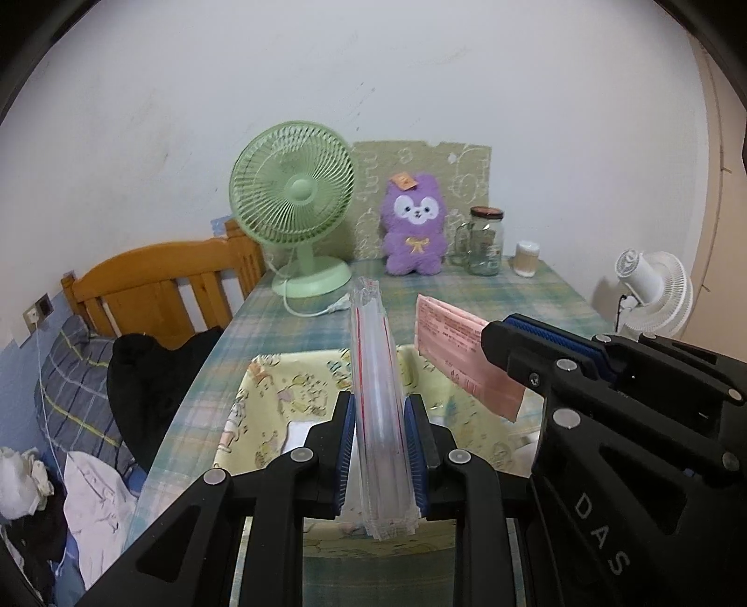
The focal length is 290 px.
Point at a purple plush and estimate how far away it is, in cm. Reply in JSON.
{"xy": [413, 215], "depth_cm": 54.9}
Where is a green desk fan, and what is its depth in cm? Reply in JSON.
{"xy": [292, 179], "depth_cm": 38.3}
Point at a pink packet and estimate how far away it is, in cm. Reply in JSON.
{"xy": [447, 334], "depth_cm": 16.5}
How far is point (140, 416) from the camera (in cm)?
52.0
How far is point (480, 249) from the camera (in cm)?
56.2
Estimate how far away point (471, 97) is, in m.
0.466
